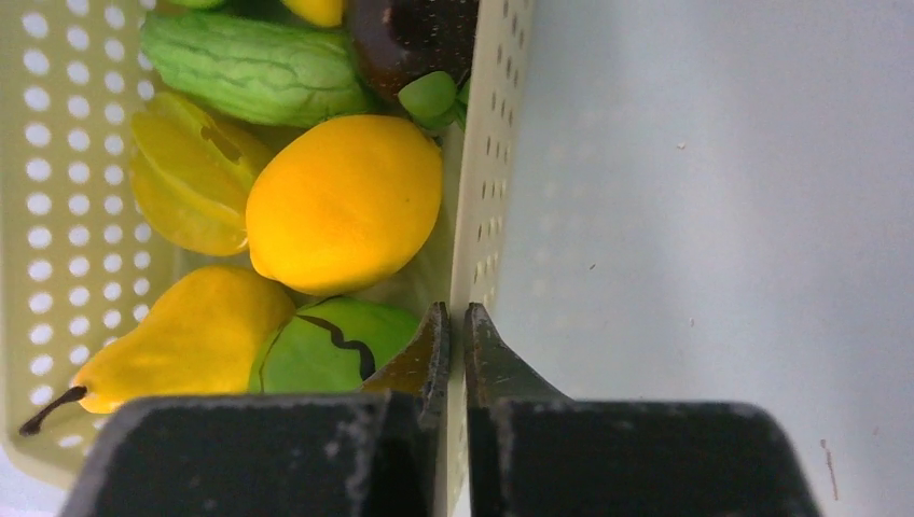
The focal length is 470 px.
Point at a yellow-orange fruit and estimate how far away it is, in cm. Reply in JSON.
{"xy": [344, 199], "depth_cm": 16.9}
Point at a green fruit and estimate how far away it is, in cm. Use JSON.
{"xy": [324, 349], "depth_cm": 17.2}
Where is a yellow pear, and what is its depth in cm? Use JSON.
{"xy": [183, 340], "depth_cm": 19.2}
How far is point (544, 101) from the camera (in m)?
0.206
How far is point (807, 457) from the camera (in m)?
0.190
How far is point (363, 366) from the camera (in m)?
0.167
